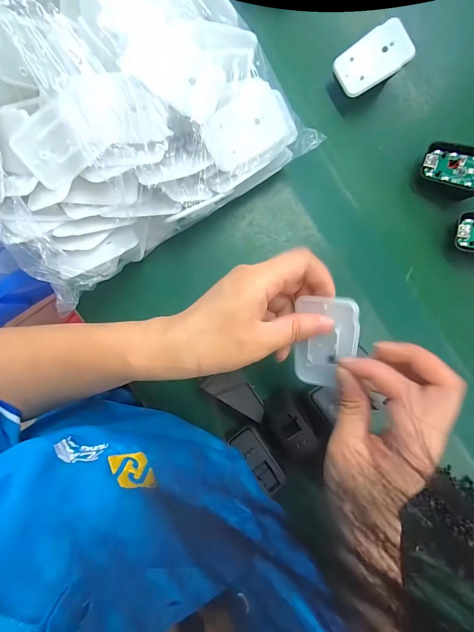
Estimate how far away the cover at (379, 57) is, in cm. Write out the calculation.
Endpoints: (338, 82), (408, 35)
Physical size: about 8.2 cm
Size in the image = sqrt((408 - 338)^2 + (82 - 35)^2) = 84 px
Focal length: about 320 px
Distance from the camera = focal length * physical size / size in the image = 320 * 8.2 / 84 = 31.2 cm
